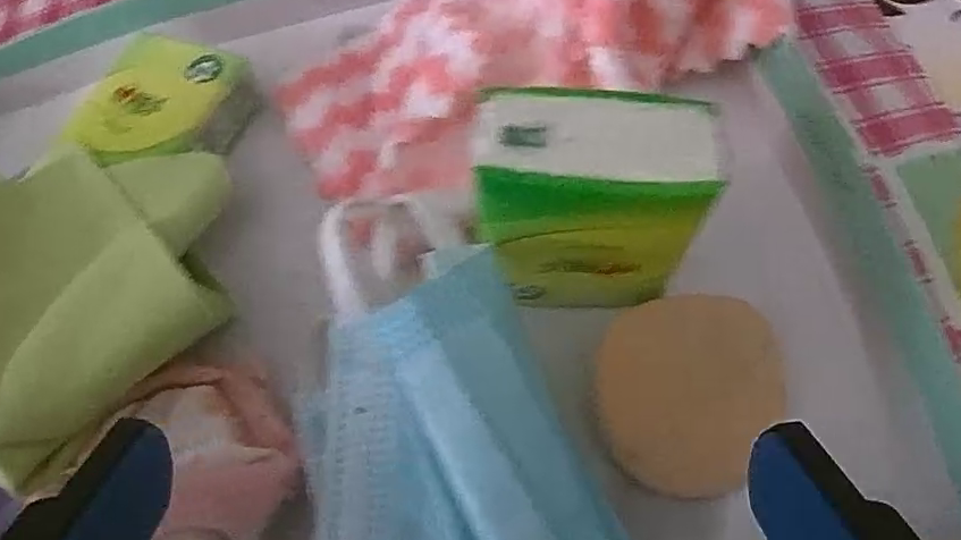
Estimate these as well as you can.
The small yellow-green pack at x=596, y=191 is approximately 5 cm in width.
